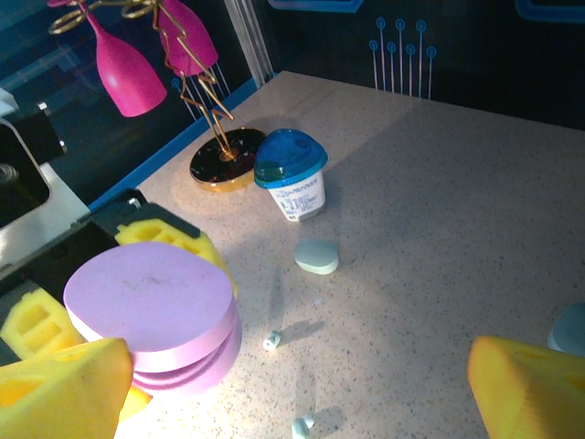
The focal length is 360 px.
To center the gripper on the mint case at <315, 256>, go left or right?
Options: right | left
right
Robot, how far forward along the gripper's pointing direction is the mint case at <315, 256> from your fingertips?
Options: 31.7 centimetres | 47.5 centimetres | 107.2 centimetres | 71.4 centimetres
31.7 centimetres
